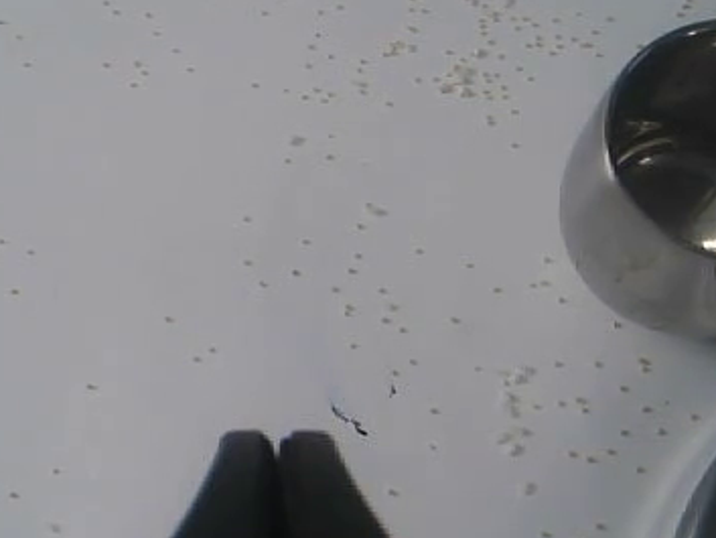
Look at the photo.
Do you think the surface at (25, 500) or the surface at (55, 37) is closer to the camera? the surface at (25, 500)
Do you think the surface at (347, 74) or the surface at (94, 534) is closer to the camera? the surface at (94, 534)
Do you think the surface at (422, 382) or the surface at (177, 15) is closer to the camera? the surface at (422, 382)
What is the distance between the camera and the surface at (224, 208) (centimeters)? roughly 33.8 centimetres
